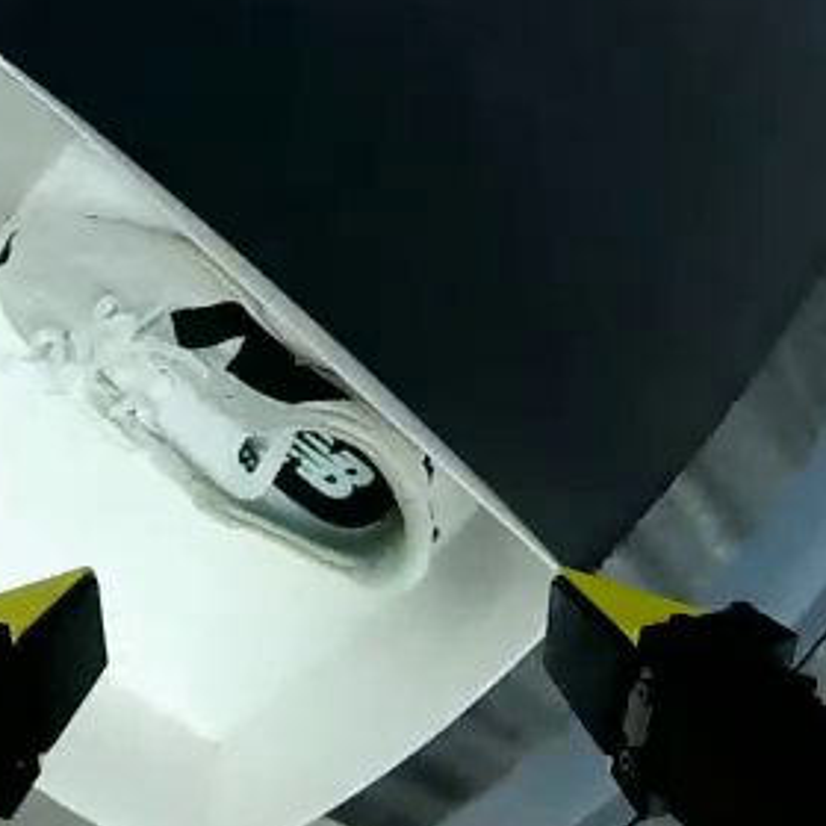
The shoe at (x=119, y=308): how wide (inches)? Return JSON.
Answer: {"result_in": 3.5}
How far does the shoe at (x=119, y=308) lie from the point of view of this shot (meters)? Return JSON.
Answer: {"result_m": 0.307}
